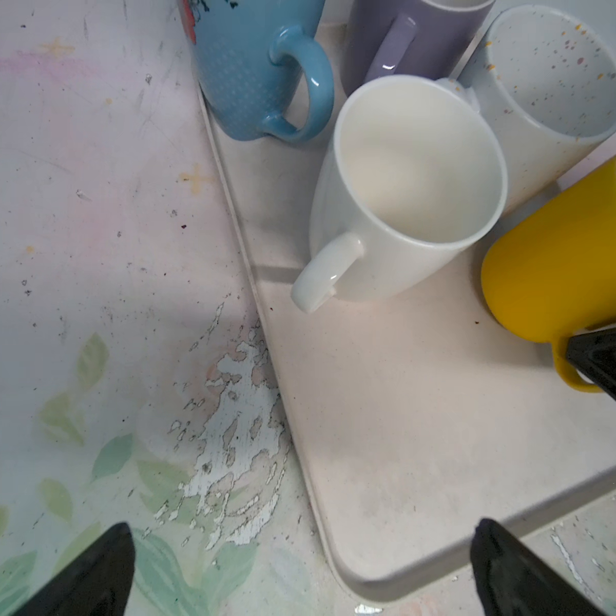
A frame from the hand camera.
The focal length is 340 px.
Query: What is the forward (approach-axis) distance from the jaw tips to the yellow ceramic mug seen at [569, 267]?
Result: 11.9 cm
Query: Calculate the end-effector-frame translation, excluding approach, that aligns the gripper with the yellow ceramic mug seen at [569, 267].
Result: right 14.5 cm, up 3.1 cm
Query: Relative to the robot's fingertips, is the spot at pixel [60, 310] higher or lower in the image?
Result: higher
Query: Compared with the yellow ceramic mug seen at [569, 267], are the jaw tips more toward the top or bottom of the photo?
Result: bottom
